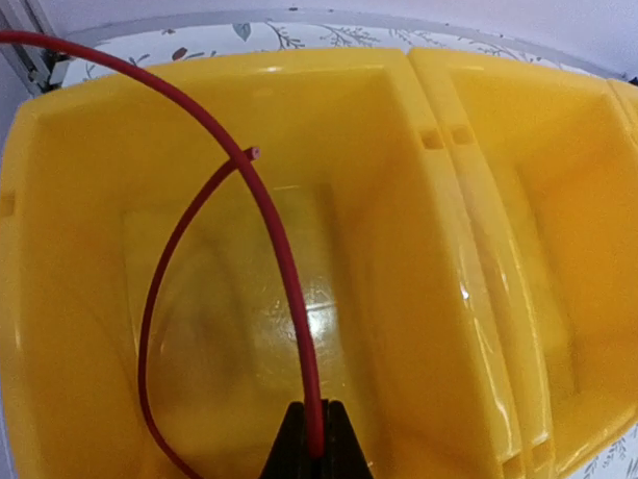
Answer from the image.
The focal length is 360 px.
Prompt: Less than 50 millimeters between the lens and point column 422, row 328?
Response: No

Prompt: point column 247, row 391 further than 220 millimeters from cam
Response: No

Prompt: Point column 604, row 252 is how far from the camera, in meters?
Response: 0.139 meters

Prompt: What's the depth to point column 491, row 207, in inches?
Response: 3.4 inches

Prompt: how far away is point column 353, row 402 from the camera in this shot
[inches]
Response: 5.4 inches

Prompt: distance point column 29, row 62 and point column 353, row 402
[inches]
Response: 11.9 inches

